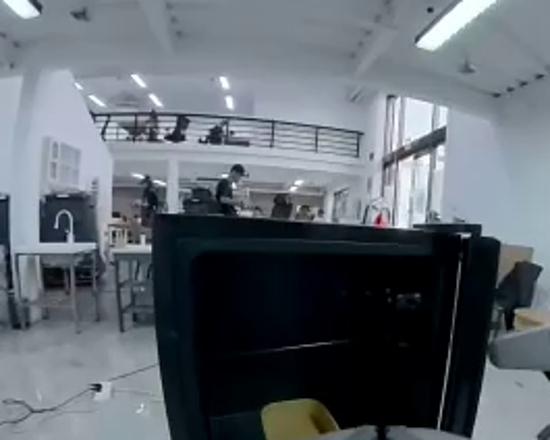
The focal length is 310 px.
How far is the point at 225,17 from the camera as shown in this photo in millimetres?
2806

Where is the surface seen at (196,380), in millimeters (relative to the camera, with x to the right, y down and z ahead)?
(-86, 156, 295)

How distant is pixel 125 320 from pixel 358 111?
5239 millimetres

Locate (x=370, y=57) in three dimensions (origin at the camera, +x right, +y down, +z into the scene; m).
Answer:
(0.823, -1.591, 2.818)

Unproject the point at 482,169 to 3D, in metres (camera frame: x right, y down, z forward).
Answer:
(2.635, -0.773, 3.521)

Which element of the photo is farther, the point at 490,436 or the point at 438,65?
the point at 438,65

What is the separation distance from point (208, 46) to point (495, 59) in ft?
9.447

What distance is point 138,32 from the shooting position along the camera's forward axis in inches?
113.54

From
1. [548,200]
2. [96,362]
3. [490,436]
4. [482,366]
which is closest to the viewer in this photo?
[482,366]

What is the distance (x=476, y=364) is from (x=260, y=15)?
3.193m

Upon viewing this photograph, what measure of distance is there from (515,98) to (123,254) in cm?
448.7

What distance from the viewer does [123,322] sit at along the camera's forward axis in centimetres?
287.2

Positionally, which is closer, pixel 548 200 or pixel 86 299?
pixel 548 200

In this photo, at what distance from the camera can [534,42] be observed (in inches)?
82.41

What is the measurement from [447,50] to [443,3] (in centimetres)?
78.2

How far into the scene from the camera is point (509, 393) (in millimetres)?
1465

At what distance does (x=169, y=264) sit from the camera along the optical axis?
290 mm

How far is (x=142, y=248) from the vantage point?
307.4 cm

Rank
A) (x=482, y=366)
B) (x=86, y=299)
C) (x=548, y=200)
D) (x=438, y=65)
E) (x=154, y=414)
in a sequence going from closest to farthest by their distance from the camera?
1. (x=482, y=366)
2. (x=154, y=414)
3. (x=548, y=200)
4. (x=438, y=65)
5. (x=86, y=299)

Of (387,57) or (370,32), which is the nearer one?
(370,32)

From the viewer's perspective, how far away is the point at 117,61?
3.198 m

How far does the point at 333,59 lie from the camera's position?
3.209 meters

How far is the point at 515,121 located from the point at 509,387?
10.022 feet
